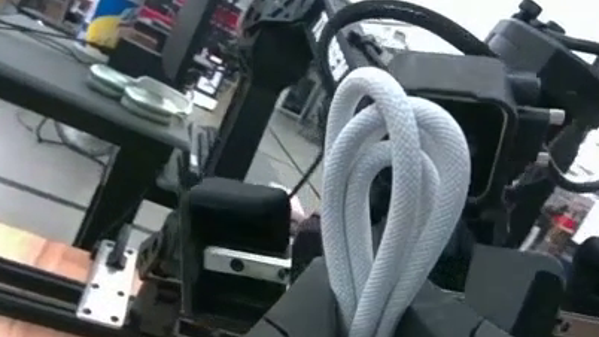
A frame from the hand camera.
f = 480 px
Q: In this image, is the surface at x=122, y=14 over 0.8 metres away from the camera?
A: yes
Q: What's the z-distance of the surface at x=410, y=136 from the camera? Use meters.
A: roughly 0.076 metres
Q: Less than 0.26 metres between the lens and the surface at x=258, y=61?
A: no
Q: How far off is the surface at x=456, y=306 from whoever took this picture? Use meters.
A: roughly 0.078 metres
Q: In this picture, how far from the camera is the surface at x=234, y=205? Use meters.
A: roughly 0.193 metres
